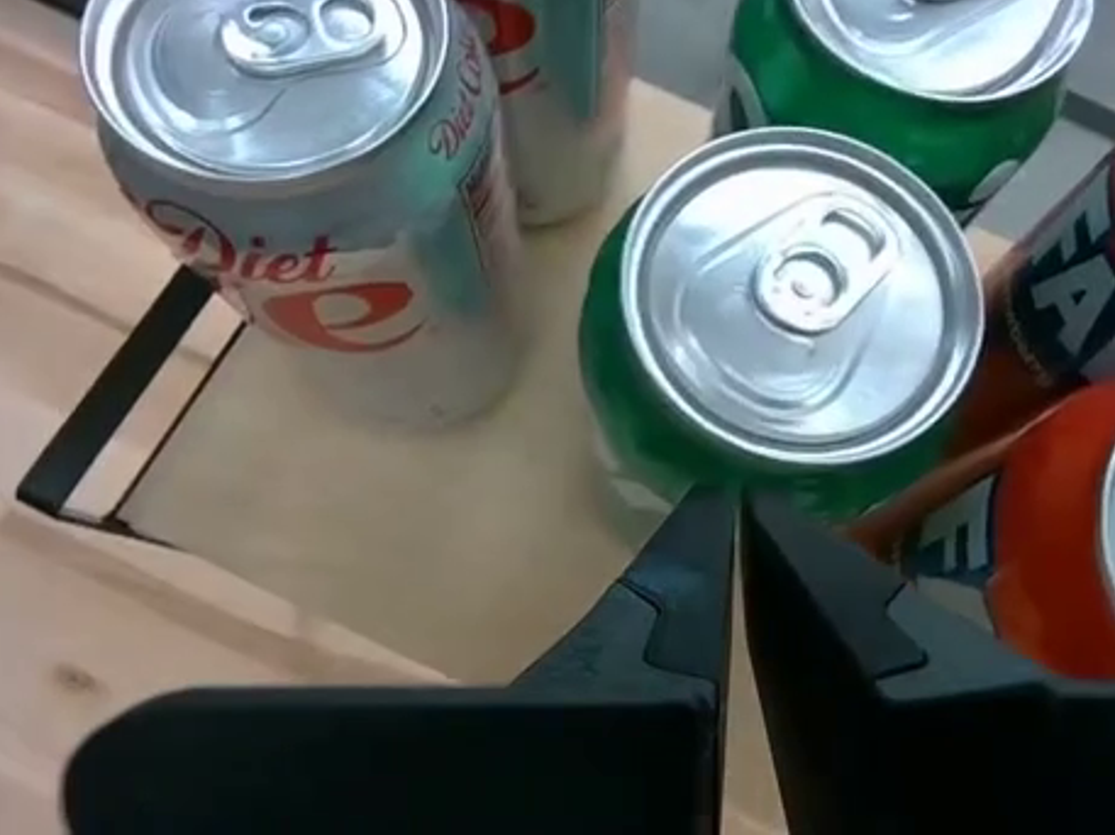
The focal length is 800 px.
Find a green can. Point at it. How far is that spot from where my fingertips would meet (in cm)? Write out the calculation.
Where the fingertips would meet: pixel (753, 522), depth ≈ 10.9 cm
Green can: pixel (781, 325), depth ≈ 11.4 cm
Ahead = object depth - fingertip depth = 11.4 - 10.9 = 0.5 cm
Right of the fingertips ≈ 0.5 cm
Down from the fingertips ≈ -2.7 cm
Total distance = √(ahead² + right² + down²) = √(0.5² + 0.5² + (-2.7)²) = 2.8 cm
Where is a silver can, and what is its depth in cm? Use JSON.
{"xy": [547, 3], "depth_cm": 16.1}
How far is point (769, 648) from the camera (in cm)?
8.7
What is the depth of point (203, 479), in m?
0.216
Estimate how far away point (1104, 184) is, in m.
0.155
